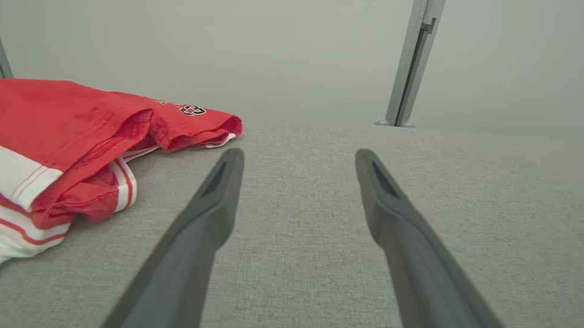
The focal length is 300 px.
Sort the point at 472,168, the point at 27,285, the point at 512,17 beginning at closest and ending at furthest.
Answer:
the point at 27,285
the point at 472,168
the point at 512,17

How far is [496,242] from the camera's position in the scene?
0.26 meters

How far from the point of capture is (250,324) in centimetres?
20.0

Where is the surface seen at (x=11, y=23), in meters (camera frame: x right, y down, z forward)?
(-0.650, -0.324, 0.657)

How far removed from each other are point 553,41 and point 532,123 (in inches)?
8.62

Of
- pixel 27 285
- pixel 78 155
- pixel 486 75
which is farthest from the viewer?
pixel 486 75

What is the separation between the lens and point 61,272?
0.22 m

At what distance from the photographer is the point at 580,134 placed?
29.36 inches

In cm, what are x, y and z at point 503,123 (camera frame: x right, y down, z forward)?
(56.6, -10.8, 74.3)

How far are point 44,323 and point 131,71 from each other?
656mm

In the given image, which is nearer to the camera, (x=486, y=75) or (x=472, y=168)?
(x=472, y=168)

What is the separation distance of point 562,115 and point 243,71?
33.24 inches

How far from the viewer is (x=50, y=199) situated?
0.24 meters

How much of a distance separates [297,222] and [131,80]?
0.66m

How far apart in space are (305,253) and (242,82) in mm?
564

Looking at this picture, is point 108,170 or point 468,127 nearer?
point 108,170

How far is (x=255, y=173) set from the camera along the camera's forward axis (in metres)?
0.33

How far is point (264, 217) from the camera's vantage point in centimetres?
27.2

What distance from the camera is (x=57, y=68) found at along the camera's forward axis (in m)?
0.72

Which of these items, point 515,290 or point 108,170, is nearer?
point 515,290

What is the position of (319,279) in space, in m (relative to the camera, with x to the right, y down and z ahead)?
(0.021, 0.085, 0.225)

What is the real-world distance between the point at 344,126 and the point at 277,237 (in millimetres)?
250
